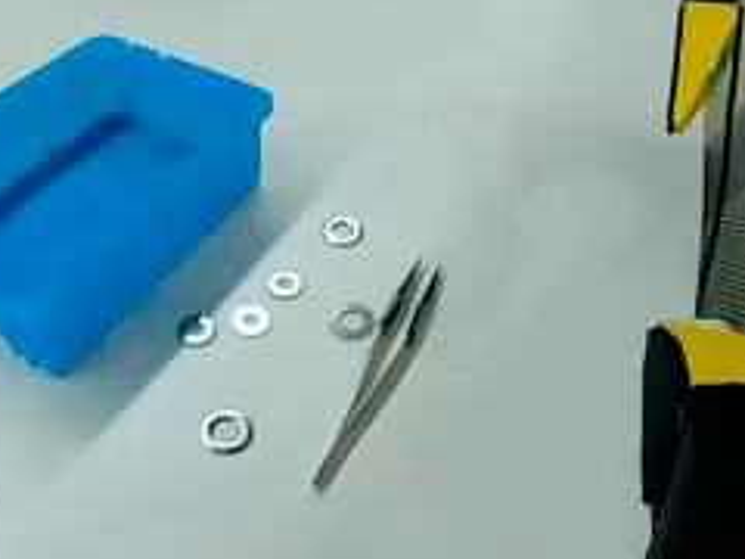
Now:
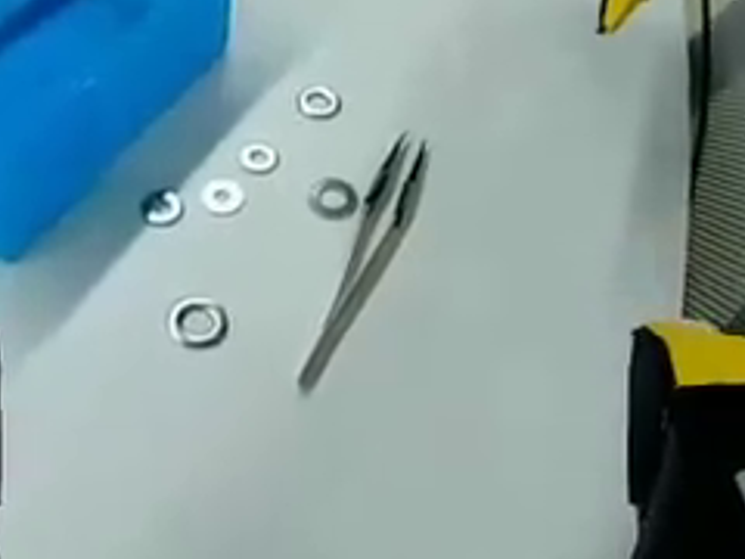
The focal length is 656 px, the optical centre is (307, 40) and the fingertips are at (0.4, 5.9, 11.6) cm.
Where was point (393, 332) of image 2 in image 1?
[412, 438]
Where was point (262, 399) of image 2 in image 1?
[282, 499]
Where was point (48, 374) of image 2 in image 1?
[89, 474]
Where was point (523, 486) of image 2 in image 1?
out of view
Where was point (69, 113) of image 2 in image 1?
[113, 244]
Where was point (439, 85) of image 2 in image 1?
[456, 211]
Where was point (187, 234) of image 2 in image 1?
[219, 354]
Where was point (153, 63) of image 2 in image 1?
[189, 199]
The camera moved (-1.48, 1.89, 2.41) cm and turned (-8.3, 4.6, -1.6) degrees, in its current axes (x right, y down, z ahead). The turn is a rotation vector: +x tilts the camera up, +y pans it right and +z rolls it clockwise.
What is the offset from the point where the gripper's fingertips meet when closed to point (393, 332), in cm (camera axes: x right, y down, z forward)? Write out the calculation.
Match in image 1: (412, 438)
Lens distortion: too large to triangulate
Estimated depth ≈ 20.4 cm
Right of the camera ≈ 2.9 cm
Down from the camera ≈ 9.8 cm
From the fingertips = (right, down, depth) − fingertips = (2.9, 9.8, 20.4) − (0.4, 5.9, 11.6) = (2.5, 3.9, 8.8) cm
Between the fingers? no
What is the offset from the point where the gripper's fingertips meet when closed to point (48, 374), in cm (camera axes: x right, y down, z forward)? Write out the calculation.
Match in image 1: (89, 474)
Lens distortion: too large to triangulate
Estimated depth ≈ 17.6 cm
Right of the camera ≈ -8.2 cm
Down from the camera ≈ 10.5 cm
From the fingertips = (right, down, depth) − fingertips = (-8.2, 10.5, 17.6) − (0.4, 5.9, 11.6) = (-8.6, 4.6, 6.0) cm
Between the fingers? no
